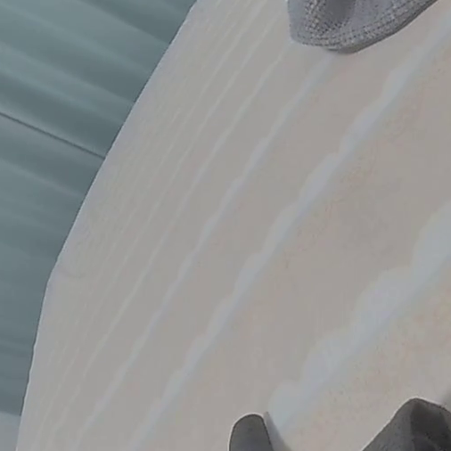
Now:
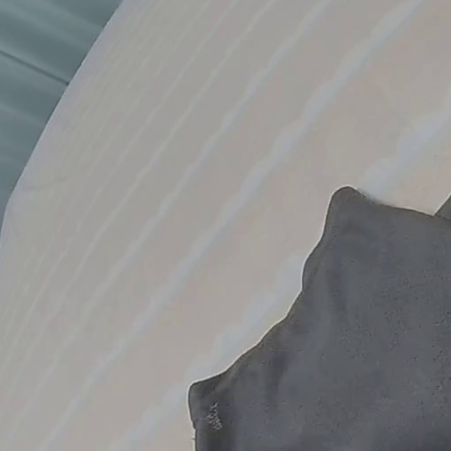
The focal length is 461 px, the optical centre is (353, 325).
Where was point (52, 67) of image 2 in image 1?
[84, 141]
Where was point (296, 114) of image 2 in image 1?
[226, 288]
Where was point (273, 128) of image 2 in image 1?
[208, 299]
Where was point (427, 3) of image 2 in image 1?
[353, 159]
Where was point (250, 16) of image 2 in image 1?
[212, 137]
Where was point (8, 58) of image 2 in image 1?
[41, 133]
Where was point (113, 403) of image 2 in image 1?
out of view
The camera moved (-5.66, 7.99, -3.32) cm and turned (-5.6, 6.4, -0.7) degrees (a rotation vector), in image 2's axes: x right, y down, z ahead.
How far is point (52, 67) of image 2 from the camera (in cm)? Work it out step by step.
Same point in image 1: (84, 141)
Lens distortion: too large to triangulate
Depth ≈ 115.6 cm
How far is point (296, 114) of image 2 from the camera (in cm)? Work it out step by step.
Same point in image 1: (226, 288)
Lens distortion: too large to triangulate
Depth ≈ 25.2 cm
